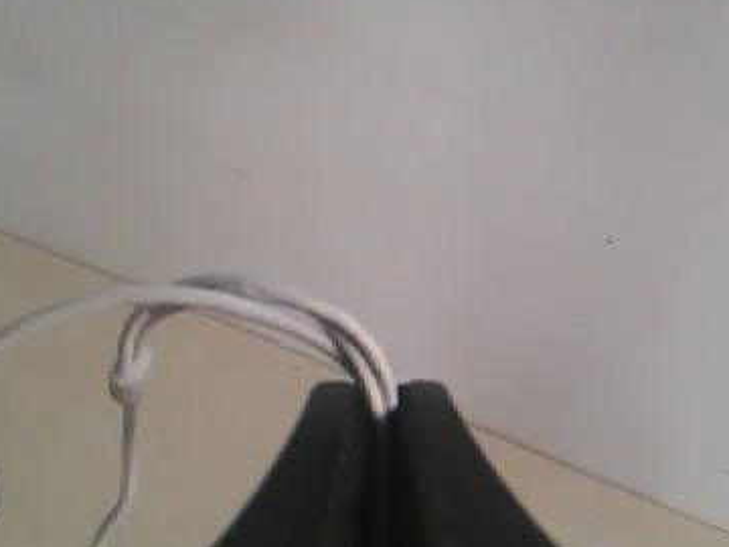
what's the real distance the spot at pixel (624, 193) to the spot at pixel (699, 323)
I need it in cm. No need to be exact. -> 8 cm
what's the real distance the spot at pixel (448, 227) to the spot at pixel (412, 337)
I need it in cm. No need to be exact. -> 9 cm
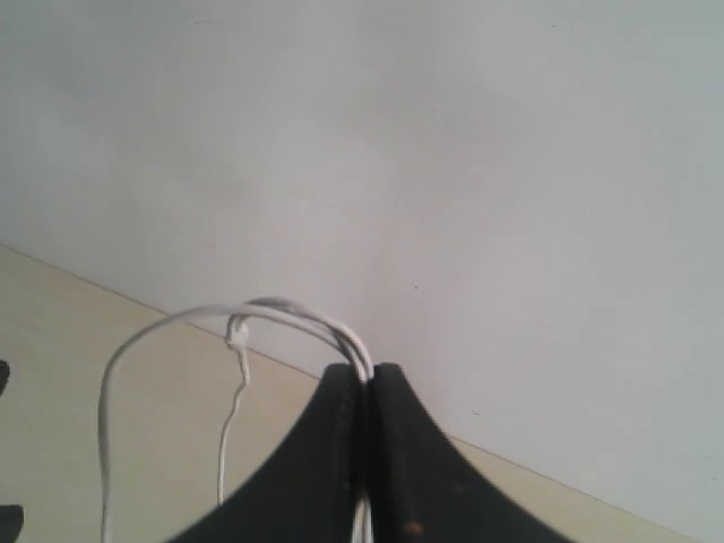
what's the real distance the spot at pixel (710, 54) to the spot at pixel (587, 341)
I need it in cm. No need to be exact. -> 25 cm
what's the real distance the spot at pixel (203, 189) to the spot at pixel (272, 447)
I need it in cm. No need to be exact. -> 28 cm
